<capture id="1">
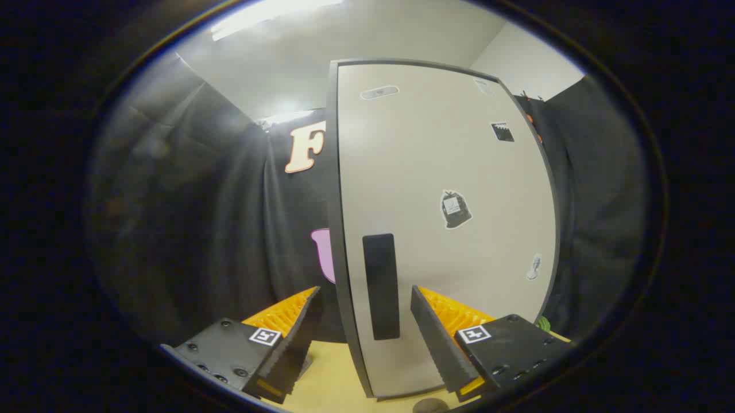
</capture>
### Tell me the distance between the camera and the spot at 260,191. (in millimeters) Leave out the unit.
802

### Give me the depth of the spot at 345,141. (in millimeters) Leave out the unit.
203

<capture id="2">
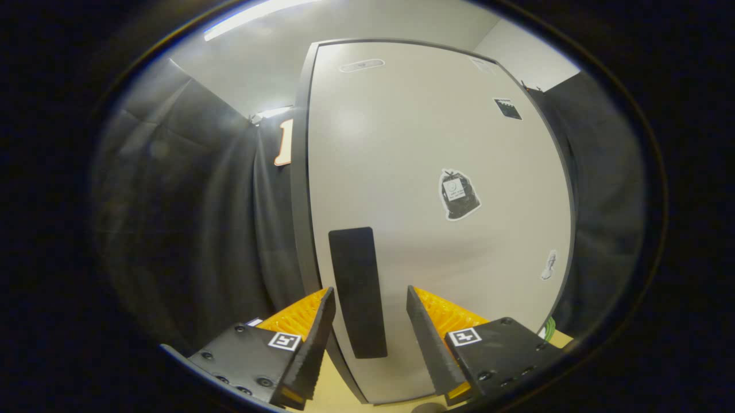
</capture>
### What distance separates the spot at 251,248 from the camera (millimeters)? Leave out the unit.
695

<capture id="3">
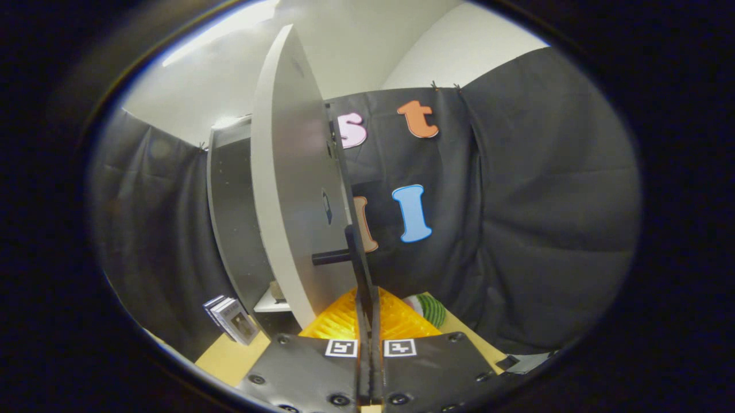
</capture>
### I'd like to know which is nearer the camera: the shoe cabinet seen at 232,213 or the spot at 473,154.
shoe cabinet seen at 232,213

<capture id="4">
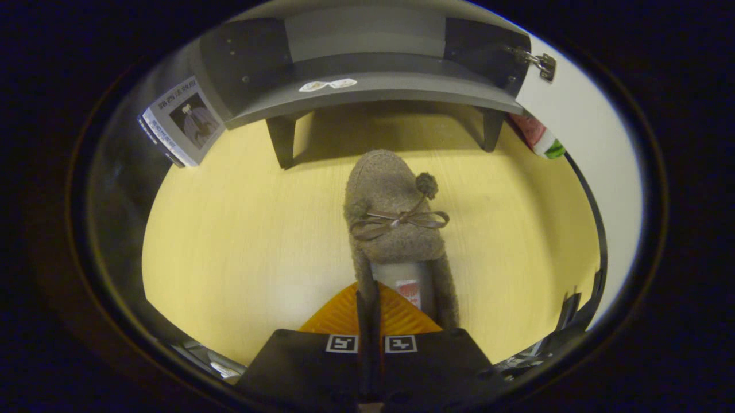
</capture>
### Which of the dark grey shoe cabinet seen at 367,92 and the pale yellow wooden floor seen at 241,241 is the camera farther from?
pale yellow wooden floor

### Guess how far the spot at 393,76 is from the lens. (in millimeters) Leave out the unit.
151

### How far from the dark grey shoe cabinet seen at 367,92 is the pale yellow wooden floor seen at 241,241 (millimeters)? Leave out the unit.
241

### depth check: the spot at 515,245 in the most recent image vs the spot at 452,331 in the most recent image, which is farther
spot at 515,245 in the most recent image

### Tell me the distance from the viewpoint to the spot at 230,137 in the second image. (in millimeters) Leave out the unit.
621

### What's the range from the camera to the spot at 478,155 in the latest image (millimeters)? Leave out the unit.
241

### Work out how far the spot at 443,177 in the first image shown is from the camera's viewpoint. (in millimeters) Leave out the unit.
193

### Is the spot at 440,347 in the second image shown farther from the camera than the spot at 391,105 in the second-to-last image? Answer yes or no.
No.

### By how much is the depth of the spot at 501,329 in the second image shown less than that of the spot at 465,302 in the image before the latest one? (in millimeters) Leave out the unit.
981

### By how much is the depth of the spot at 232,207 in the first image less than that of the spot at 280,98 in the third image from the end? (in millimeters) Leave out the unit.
251

